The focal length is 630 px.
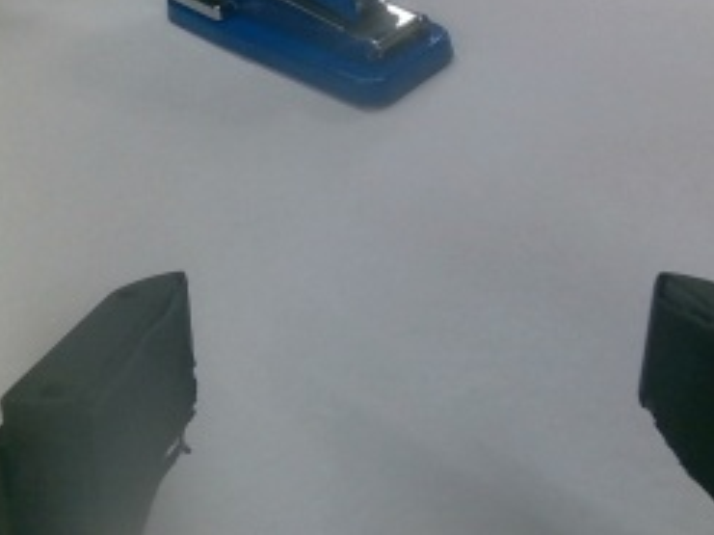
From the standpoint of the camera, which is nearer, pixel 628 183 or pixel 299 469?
pixel 299 469

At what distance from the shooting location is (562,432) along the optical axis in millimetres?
141

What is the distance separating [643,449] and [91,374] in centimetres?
11.8

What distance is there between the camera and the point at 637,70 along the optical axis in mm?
227

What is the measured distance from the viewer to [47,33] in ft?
0.952

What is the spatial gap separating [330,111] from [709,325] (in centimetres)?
17.3

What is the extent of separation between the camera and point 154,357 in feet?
0.258

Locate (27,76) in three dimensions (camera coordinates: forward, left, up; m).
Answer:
(0.266, 0.140, 0.081)

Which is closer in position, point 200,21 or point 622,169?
point 622,169

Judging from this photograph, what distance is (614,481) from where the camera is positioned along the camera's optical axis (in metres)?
0.133

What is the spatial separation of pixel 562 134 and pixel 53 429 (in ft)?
0.608

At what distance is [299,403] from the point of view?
0.501ft

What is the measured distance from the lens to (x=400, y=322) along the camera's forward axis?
0.165 m

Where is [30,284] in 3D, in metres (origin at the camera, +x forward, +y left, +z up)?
(0.187, 0.097, -0.005)

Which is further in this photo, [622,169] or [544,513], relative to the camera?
[622,169]

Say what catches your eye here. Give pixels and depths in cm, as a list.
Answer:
- stapler [313,7]: 23.5 cm

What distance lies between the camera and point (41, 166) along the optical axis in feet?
0.737
